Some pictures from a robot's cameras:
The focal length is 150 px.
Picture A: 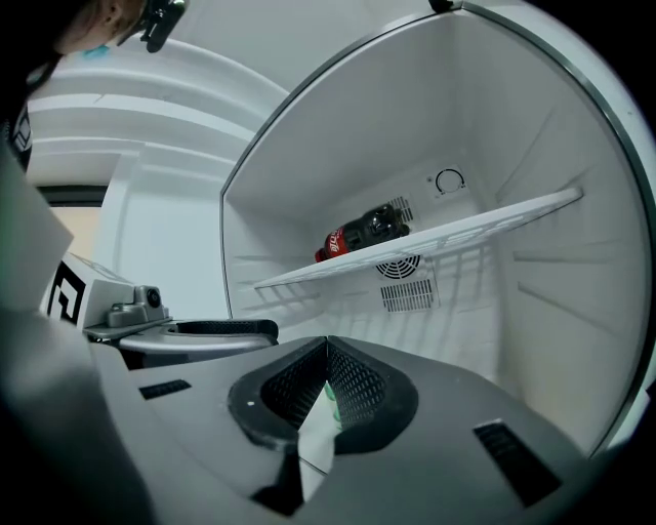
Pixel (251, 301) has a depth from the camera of 223 millimeters.
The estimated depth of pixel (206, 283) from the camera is 487 millimeters.
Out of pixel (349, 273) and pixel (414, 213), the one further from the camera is pixel (349, 273).
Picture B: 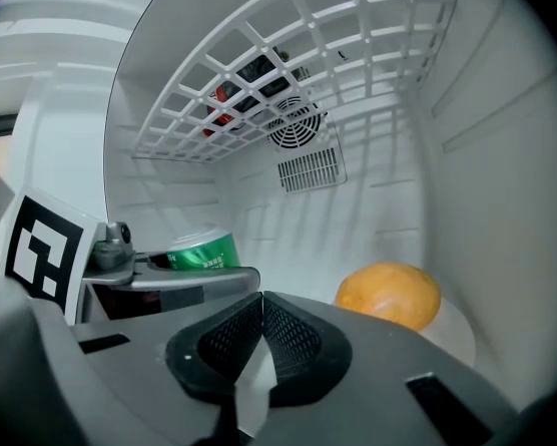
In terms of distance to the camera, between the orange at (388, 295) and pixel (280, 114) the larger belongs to pixel (280, 114).
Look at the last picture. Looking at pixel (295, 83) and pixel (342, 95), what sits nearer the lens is pixel (295, 83).
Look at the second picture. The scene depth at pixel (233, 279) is 98 millimeters.
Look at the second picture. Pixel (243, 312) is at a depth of 79 millimeters.
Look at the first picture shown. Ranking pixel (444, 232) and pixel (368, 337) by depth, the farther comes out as pixel (368, 337).
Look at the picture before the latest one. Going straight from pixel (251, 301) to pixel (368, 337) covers 235 millimeters.
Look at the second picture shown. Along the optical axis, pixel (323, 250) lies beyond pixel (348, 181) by 34 millimeters.
